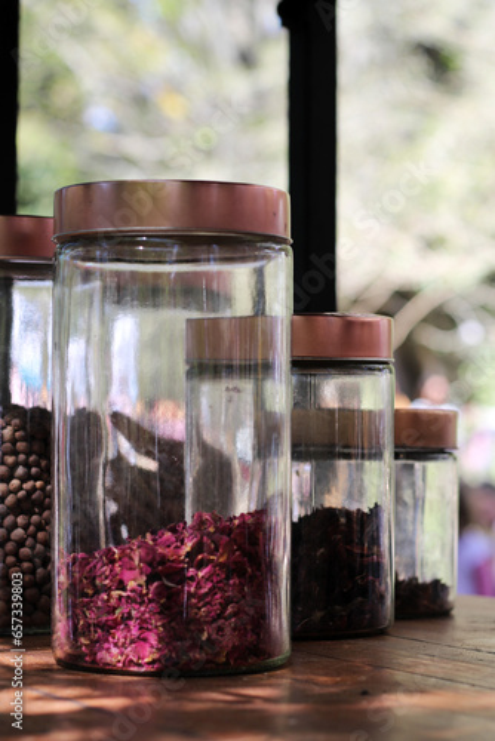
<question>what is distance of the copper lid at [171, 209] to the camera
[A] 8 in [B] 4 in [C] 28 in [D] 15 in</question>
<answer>[C]</answer>
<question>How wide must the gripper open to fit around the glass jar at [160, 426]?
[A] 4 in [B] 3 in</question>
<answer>[A]</answer>
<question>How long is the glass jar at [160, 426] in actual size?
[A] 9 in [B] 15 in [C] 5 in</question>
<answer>[A]</answer>
